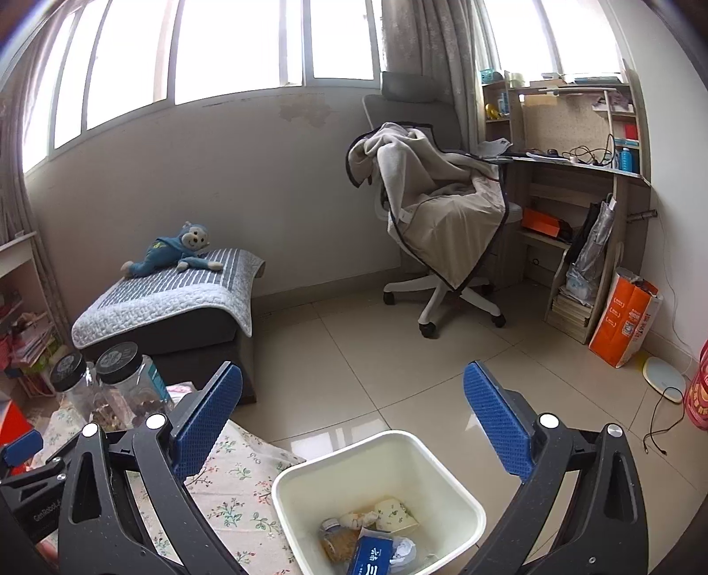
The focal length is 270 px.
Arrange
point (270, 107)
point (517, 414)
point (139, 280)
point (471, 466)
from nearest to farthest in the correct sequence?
point (517, 414), point (471, 466), point (139, 280), point (270, 107)

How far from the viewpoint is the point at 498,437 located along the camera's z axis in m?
0.075

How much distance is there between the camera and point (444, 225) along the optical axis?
782 mm

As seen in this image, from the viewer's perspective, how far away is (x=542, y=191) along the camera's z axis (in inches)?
43.98

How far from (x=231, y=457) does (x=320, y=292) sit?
1.063m

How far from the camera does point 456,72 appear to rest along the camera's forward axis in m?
0.980

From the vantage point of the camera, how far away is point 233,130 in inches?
37.46

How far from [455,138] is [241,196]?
41.38 inches

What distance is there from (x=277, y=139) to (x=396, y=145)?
0.568 meters

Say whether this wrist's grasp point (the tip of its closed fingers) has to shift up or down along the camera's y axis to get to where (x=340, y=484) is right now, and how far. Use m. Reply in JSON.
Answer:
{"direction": "down", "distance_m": 0.272}

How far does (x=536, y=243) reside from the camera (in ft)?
3.902

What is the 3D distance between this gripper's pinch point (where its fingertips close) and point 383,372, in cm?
78.8

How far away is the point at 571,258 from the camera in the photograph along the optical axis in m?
0.862

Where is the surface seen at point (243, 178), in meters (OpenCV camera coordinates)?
(-0.478, -0.478, 1.048)

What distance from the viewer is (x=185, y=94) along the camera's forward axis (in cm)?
81.4

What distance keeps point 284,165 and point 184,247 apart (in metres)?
0.565

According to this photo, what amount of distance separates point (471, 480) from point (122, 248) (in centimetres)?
154.2

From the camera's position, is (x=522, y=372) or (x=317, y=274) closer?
(x=522, y=372)

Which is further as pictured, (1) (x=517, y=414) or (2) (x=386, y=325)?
(2) (x=386, y=325)

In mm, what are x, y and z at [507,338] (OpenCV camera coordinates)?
(608, 196, 954)

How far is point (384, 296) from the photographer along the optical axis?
1.316 metres

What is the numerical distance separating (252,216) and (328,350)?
0.664 meters

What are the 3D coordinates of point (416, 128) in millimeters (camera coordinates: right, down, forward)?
(248, -644, 937)

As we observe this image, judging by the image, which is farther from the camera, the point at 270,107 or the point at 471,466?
the point at 270,107

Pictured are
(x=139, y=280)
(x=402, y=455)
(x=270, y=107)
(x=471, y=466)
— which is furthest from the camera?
(x=270, y=107)

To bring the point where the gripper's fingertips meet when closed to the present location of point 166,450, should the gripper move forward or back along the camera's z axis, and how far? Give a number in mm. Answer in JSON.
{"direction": "back", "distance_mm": 75}

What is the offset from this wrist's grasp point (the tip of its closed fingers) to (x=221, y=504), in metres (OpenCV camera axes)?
(-0.180, 0.253, 0.119)
